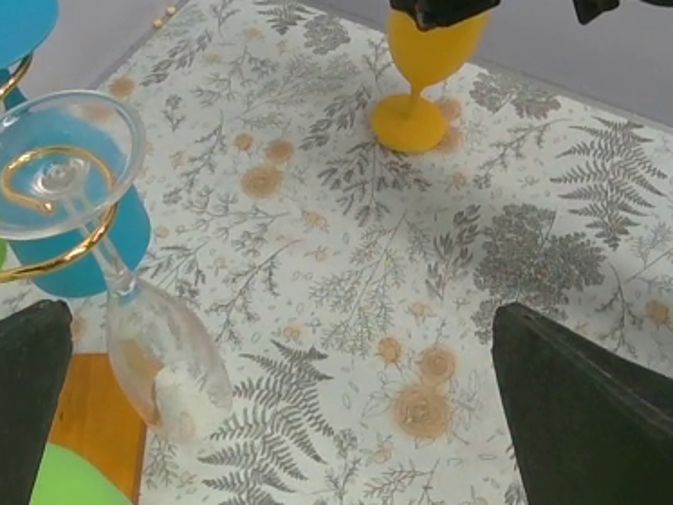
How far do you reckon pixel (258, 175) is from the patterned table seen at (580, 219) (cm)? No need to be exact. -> About 30 centimeters.
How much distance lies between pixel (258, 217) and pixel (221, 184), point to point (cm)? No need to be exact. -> About 6 centimeters.
